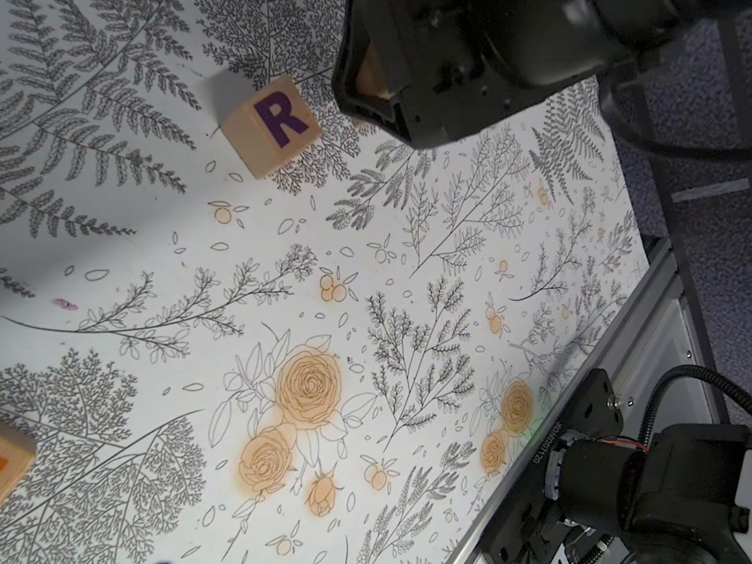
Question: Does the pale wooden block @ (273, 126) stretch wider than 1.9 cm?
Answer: yes

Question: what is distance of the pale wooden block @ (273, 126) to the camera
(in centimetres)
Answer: 20.9 cm

